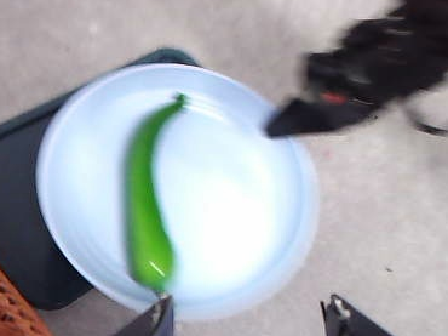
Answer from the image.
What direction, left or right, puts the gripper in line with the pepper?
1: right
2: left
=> 2
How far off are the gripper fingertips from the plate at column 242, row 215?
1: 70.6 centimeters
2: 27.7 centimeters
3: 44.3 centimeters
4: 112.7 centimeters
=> 2
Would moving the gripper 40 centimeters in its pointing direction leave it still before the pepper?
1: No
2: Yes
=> 1
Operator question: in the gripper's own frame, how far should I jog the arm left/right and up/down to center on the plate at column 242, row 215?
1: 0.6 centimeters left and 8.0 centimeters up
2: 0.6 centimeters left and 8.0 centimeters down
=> 2
